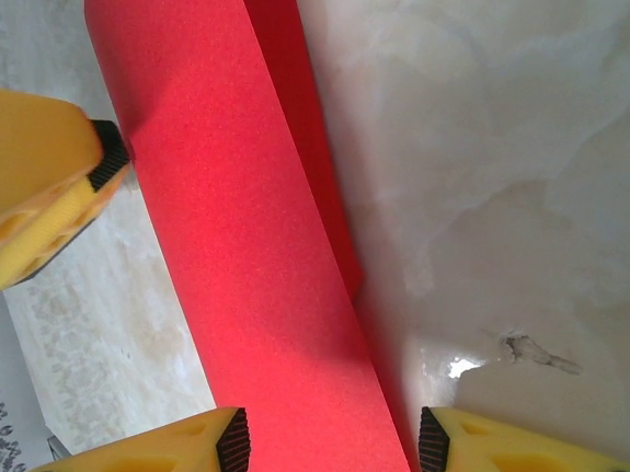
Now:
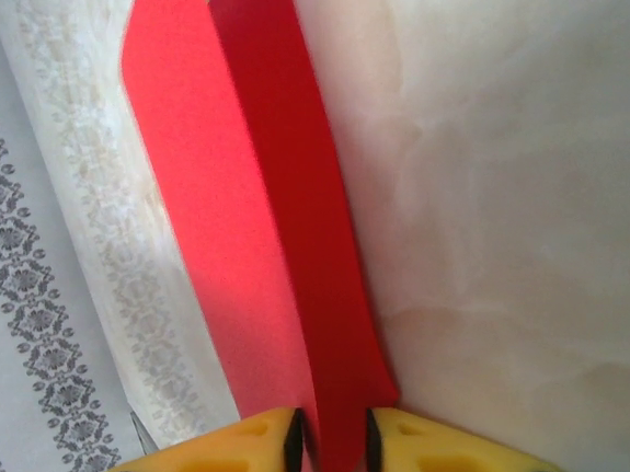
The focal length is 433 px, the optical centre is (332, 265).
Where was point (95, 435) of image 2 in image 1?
[4, 465]
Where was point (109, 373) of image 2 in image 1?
[24, 396]
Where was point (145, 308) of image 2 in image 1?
[78, 301]
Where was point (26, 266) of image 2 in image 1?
out of view
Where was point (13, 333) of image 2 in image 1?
out of view
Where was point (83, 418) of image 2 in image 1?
out of view
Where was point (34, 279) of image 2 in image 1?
out of view
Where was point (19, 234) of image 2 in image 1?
out of view
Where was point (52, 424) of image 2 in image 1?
out of view
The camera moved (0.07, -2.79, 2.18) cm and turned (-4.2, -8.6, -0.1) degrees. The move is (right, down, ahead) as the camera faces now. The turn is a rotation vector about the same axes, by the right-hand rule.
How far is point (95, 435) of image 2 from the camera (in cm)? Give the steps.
In image 1: (4, 465)
Lens distortion: small
Without the rotation = (4, 465) rotated by (4.2, 8.6, 0.1) degrees = (104, 411)
Disparity in y = 411 - 435 = -24 px
Pixels from centre = 411 - 265 = 146 px
Depth = (focal length * move down - pixels from centre * move ahead) / disparity = (433 * (-2.79) - 146 * 2.18) / (-24) = (-1208.07 - 318.28) / (-24) = -1526.35 / (-24) = 63.6 cm
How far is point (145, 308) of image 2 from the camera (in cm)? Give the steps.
In image 1: (78, 301)
Lens distortion: small
Without the rotation = (78, 301) rotated by (4.2, 8.6, 0.1) degrees = (159, 267)
Disparity in y = 267 - 308 = -41 px
Pixels from centre = 267 - 265 = 2 px
Depth = (focal length * move down - pixels from centre * move ahead) / disparity = (433 * (-2.79) - 2 * 2.18) / (-41) = (-1208.07 - 4.36) / (-41) = -1212.43 / (-41) = 29.6 cm
